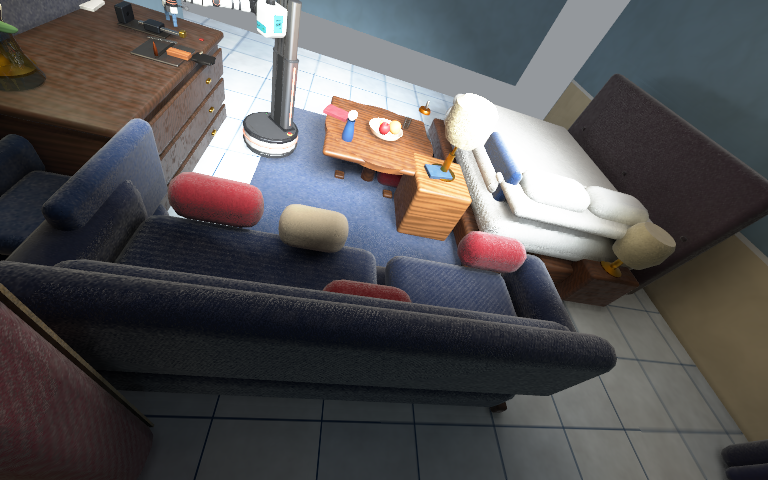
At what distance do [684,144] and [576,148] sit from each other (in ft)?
3.260

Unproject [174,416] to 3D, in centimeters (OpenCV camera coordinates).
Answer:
(-103.3, 87.0, 151.4)

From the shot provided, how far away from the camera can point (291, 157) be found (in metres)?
3.061

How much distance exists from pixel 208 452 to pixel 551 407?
214.9 centimetres

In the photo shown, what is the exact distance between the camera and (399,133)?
2.863m

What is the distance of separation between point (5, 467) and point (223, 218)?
3.290ft

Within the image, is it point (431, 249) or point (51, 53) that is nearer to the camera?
point (51, 53)

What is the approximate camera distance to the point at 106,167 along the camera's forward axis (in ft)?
4.252

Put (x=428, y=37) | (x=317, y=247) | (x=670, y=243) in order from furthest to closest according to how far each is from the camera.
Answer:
(x=428, y=37) → (x=670, y=243) → (x=317, y=247)

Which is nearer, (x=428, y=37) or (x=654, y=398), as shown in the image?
(x=654, y=398)

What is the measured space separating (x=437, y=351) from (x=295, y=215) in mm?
891

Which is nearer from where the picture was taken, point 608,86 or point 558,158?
point 558,158

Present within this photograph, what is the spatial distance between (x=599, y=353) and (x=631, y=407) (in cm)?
170.0

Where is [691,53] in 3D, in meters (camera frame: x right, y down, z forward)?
(3.439, -2.086, 3.435)

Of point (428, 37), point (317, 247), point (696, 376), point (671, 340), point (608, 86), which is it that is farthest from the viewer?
point (428, 37)

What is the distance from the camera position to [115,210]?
4.362ft

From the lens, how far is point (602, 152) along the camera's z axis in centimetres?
364.7

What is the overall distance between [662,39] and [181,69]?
206.49 inches

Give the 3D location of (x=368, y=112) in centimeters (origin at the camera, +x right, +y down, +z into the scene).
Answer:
(-15.3, -125.9, 303.2)

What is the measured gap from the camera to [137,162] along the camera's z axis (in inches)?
58.56

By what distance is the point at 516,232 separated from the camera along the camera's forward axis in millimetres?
2492

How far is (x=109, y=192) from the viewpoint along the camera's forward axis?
52.08 inches

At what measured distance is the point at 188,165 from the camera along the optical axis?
239.3 cm
